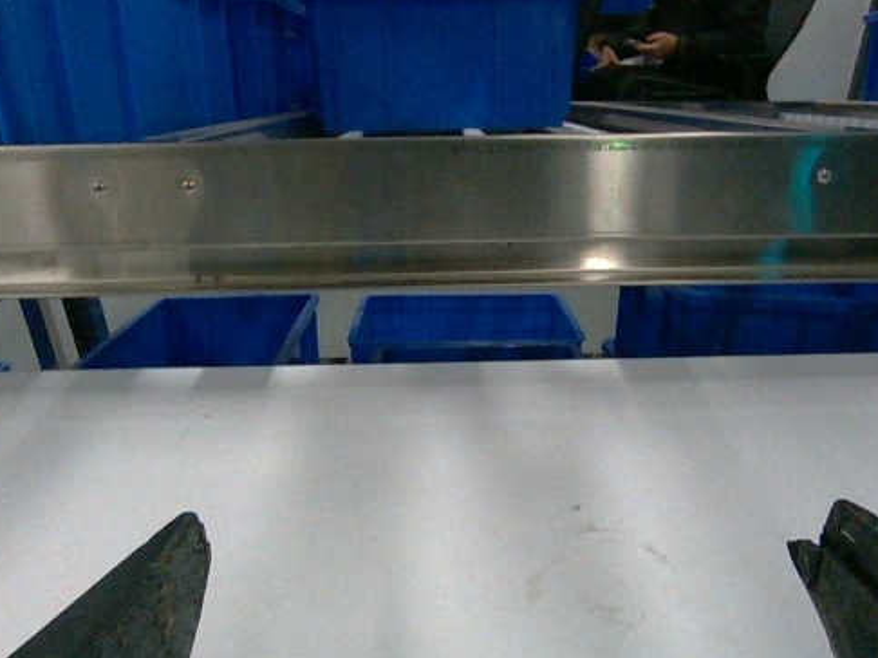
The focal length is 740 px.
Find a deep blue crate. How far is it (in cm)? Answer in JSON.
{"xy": [221, 322], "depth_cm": 148.3}
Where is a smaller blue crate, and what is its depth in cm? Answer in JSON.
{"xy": [504, 317], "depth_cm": 150.8}
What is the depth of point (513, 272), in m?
0.498
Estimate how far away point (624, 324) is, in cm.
108.2
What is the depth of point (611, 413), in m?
0.512
